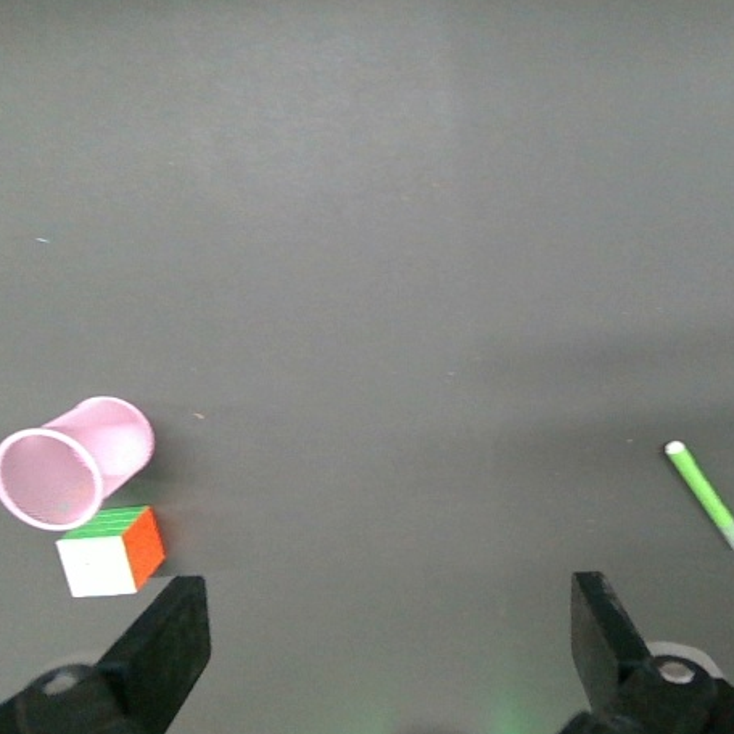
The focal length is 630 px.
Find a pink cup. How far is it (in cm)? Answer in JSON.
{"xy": [57, 472], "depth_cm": 54.6}
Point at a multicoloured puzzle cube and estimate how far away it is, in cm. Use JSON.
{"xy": [113, 552], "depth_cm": 55.6}
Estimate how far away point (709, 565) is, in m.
0.601
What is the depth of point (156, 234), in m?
0.537
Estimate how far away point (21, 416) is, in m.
0.589
